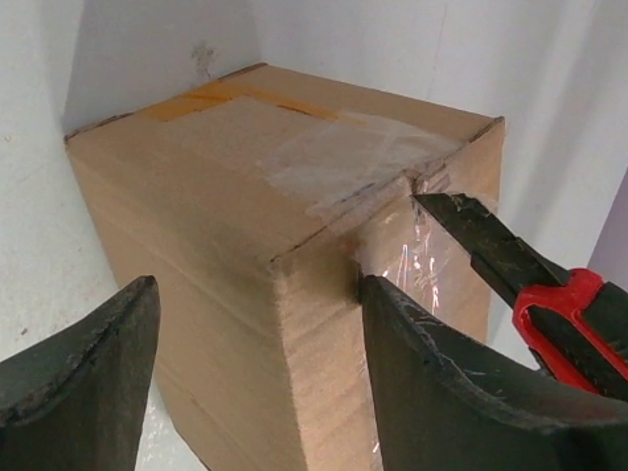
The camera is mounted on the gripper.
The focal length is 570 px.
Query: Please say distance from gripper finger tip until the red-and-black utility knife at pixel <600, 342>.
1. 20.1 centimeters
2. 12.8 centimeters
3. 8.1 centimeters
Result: 3.
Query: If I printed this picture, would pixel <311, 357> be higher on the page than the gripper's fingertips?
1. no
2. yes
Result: 1.
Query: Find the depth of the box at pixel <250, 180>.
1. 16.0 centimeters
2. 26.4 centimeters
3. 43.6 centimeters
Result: 1.
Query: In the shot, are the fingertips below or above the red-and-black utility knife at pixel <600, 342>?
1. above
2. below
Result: 1.
